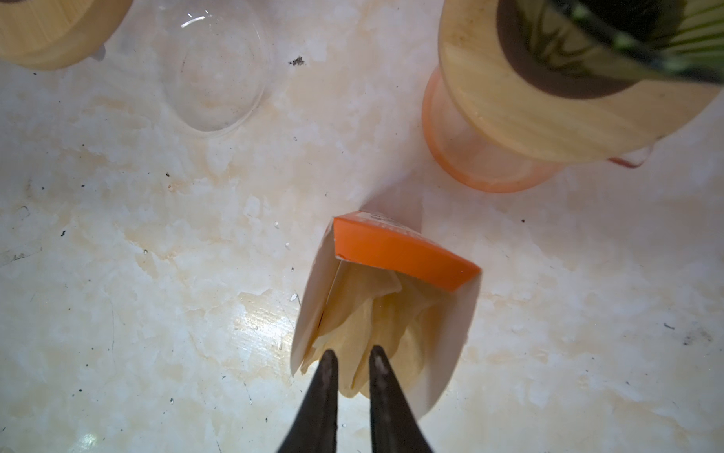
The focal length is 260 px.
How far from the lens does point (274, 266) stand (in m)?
0.22

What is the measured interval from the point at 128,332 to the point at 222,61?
0.24 meters

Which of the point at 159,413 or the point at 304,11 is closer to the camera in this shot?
the point at 304,11

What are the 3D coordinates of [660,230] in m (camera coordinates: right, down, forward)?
(0.199, 0.002, 0.185)

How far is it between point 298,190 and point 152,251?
0.476 ft

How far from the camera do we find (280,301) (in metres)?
0.22

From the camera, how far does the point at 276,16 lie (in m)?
0.21

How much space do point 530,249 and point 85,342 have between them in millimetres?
393

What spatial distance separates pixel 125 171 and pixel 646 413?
0.44 m

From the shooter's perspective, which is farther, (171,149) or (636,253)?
(171,149)

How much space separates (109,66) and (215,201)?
0.531 ft

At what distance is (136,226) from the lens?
231mm

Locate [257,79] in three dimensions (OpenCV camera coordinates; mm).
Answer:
(-88, -116, 212)

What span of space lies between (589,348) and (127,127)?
0.41 meters

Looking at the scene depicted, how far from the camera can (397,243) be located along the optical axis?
93mm

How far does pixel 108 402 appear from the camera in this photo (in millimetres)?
242

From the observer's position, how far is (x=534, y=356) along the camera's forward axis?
19.8 cm

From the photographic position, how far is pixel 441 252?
0.09 m

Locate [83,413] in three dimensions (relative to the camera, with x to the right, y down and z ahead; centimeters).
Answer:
(-26.2, 16.5, 24.6)

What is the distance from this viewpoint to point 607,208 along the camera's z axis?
18.8 centimetres
